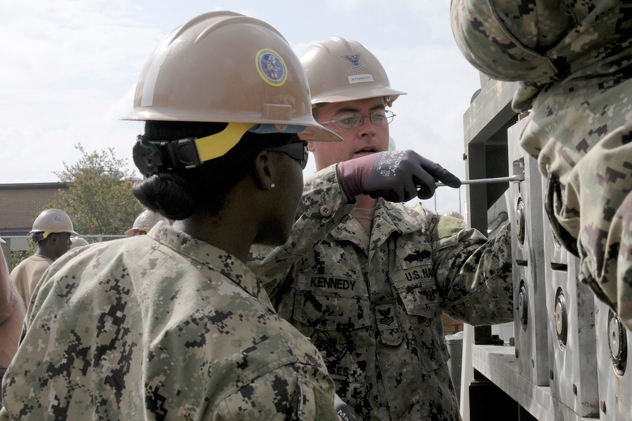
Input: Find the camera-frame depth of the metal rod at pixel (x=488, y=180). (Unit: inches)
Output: Looks like 75.2in.
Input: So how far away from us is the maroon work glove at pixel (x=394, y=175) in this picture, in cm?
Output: Close to 186.4cm.
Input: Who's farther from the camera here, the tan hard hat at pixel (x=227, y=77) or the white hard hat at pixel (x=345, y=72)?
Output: I'd go with the white hard hat.
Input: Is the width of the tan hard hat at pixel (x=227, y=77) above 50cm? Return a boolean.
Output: False
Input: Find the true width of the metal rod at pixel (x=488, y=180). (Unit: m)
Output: About 0.007m across.
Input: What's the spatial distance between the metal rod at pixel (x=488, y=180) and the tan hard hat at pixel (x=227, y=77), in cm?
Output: Roughly 59.0cm.
